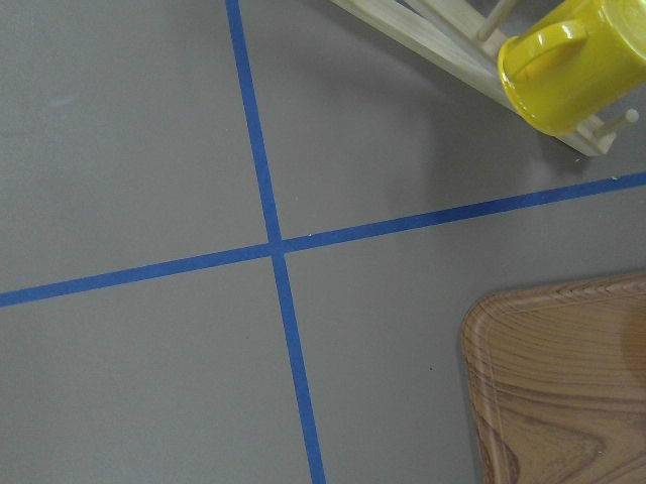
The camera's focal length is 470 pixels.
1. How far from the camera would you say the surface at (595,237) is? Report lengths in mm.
359
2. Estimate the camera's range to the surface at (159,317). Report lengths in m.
0.353
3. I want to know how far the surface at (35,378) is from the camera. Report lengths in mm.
350
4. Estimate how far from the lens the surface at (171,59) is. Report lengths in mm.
365
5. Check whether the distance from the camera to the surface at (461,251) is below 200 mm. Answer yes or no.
No
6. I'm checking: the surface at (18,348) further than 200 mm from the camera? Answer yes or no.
Yes
